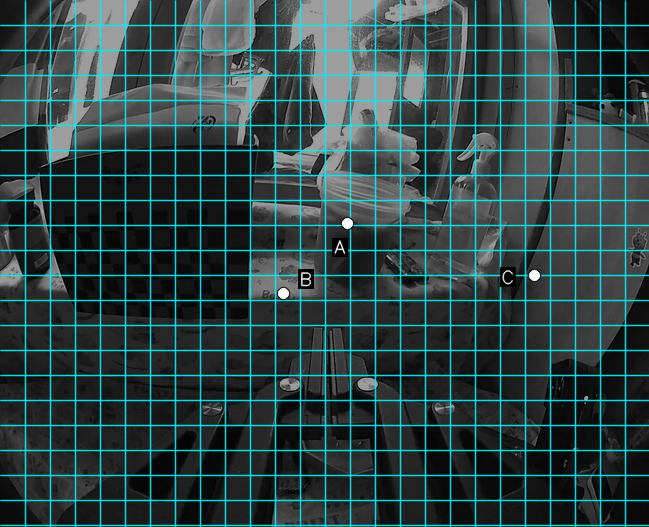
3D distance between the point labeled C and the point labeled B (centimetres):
38
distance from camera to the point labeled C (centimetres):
29
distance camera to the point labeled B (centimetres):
23
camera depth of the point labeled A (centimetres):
23
